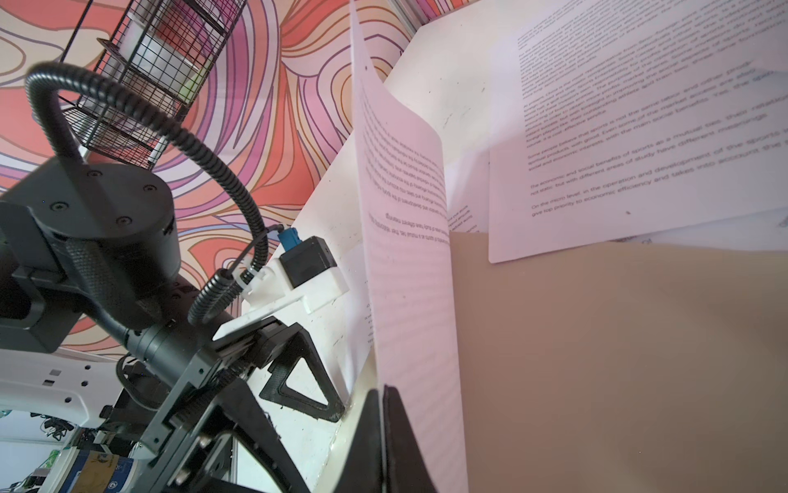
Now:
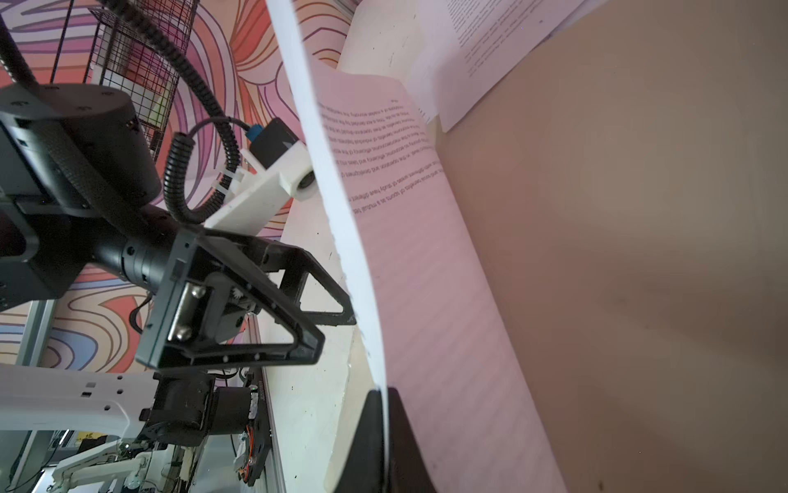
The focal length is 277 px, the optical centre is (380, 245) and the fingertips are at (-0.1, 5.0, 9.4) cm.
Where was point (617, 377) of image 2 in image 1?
out of view
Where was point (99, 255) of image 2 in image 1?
[103, 317]
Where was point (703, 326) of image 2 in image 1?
out of view
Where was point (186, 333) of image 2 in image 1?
[185, 477]
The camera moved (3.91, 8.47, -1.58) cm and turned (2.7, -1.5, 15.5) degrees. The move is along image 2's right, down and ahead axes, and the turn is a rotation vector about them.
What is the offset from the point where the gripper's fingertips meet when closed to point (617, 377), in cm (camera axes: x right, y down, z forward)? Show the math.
Match in image 1: out of view, so can't triangulate
Estimated depth ≈ 10.3 cm
Right of the camera ≈ 8.9 cm
Down from the camera ≈ 4.6 cm
Offset = (right, down, depth) - fingertips = (8.9, 4.6, 10.3) - (-0.1, 5.0, 9.4) = (9.0, -0.4, 0.9) cm
Between the fingers? no
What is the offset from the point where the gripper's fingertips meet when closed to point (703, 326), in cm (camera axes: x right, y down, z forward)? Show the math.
Match in image 1: out of view, so can't triangulate
Estimated depth ≈ 8.9 cm
Right of the camera ≈ 10.5 cm
Down from the camera ≈ 2.4 cm
Offset = (right, down, depth) - fingertips = (10.5, 2.4, 8.9) - (-0.1, 5.0, 9.4) = (10.6, -2.6, -0.5) cm
Between the fingers? no
